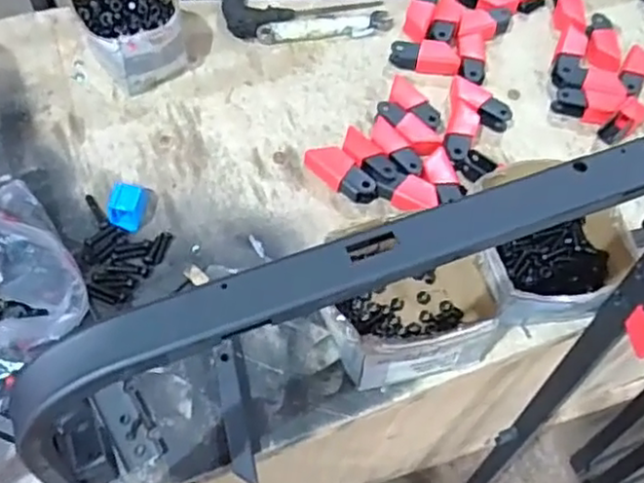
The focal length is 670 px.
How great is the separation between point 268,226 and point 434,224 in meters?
0.391

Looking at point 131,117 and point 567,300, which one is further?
point 131,117

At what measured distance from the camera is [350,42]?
2.954 feet

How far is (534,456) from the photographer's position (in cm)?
144.2

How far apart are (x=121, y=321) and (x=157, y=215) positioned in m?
0.416

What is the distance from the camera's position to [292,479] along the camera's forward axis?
1301 millimetres

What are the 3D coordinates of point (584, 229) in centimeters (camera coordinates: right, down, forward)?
(28.9, -1.3, 74.5)

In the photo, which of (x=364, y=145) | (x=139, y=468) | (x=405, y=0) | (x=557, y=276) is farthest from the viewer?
(x=405, y=0)

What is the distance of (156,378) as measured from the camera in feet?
2.098

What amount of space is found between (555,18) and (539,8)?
3.6 cm

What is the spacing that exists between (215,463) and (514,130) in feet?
1.778

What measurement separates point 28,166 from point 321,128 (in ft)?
1.111

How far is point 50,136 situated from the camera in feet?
2.558

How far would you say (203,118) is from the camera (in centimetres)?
81.4

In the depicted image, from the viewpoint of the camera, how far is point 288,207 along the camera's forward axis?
0.755 meters

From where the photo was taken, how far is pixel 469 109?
0.834m

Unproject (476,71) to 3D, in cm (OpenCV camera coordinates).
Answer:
(19.8, -21.8, 86.3)

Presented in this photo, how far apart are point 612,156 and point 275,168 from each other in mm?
447

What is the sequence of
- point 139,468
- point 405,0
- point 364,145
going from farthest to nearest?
point 405,0
point 364,145
point 139,468

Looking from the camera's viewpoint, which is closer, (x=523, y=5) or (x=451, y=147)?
(x=451, y=147)

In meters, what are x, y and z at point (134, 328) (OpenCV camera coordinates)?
(-0.091, 0.043, 0.329)

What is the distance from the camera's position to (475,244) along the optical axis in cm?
36.3
